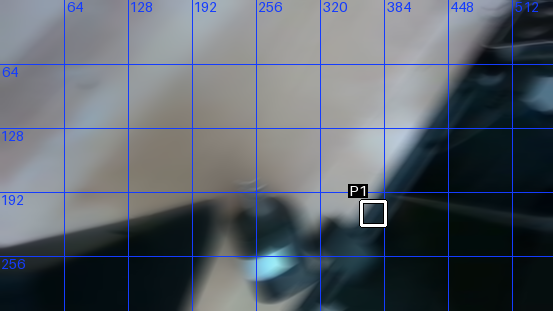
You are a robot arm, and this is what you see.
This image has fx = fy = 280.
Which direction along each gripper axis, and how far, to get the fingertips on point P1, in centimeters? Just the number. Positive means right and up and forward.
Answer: (6.2, -5.7, 9.1)
